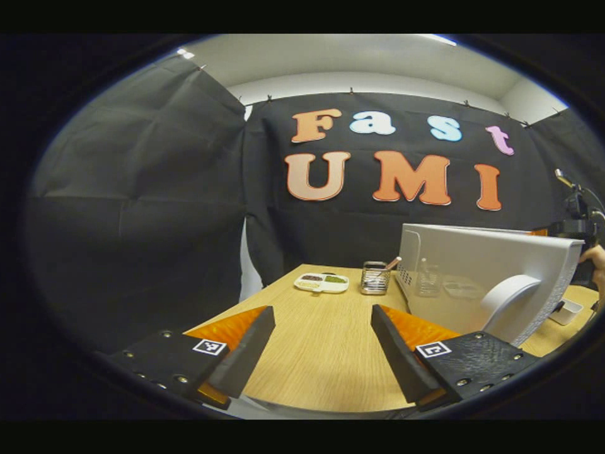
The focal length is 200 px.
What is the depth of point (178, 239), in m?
0.662
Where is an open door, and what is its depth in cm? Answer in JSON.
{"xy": [470, 265], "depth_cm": 21.3}
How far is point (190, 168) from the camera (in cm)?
71.8
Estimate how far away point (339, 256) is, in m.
0.946
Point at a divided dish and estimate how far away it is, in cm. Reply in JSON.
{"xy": [322, 282], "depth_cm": 62.3}
